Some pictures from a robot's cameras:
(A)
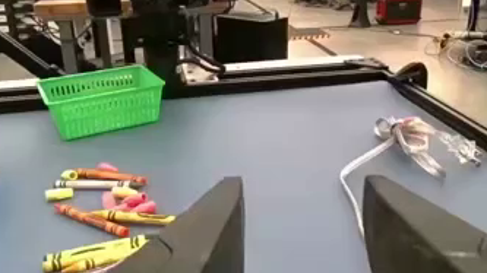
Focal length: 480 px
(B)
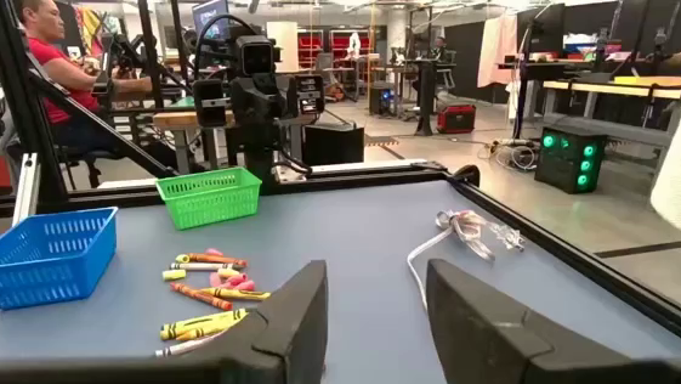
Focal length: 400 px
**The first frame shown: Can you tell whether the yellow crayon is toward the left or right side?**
left

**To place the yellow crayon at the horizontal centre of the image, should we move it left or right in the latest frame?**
right

